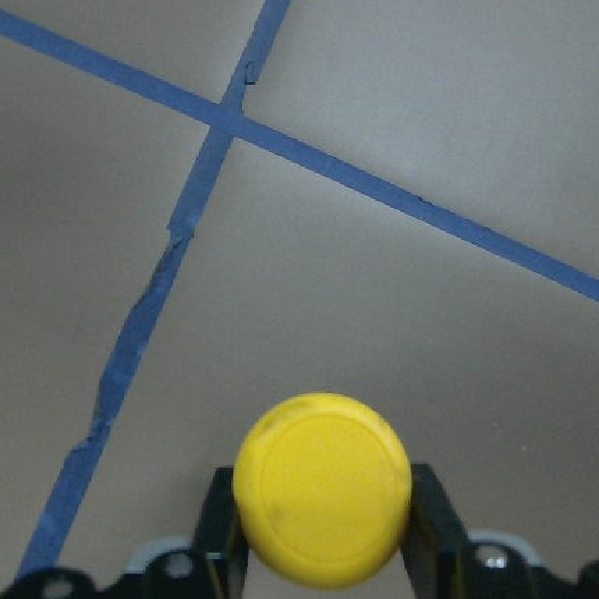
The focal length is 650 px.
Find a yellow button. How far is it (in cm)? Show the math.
Location: (322, 470)
Endpoints: (234, 476), (408, 503)
Span in pixels = √((408 - 234)² + (503 - 476)²) = 176 px
Actual span ≈ 3.8 cm
Distance = focal length · actual span / span in pixels = 650 · 3.8 / 176 = 14.0 cm
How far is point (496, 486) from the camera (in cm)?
25.7
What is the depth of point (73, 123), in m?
0.240
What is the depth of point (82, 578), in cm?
10.9
